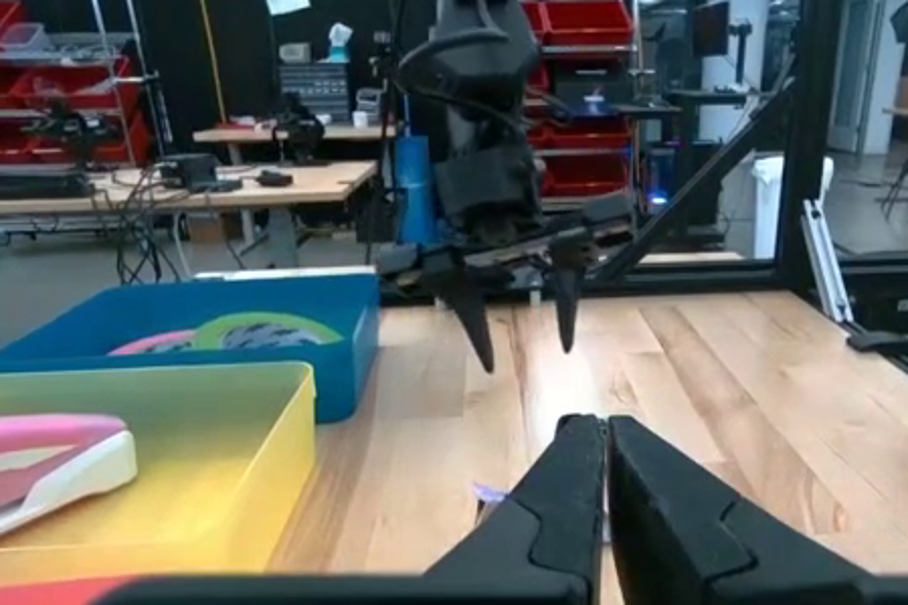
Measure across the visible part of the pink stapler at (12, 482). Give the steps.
Actual size ≈ 6.1 cm
Edges: (5, 418), (18, 524)
Size in the image = √((18 − 5)² + (524 − 418)²) = 107 px
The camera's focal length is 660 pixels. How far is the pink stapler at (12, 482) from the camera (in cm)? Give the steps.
Distance from the camera = focal length × actual size ÷ size in the image = 660 × 6.1 ÷ 107 = 37.6 cm
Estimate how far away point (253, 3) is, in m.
3.602
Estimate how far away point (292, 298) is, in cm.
62.2
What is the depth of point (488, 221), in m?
0.438
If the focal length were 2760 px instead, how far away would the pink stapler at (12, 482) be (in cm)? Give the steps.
Distance from the camera = focal length × actual size ÷ size in the image = 2760 × 6.1 ÷ 107 = 157.3 cm
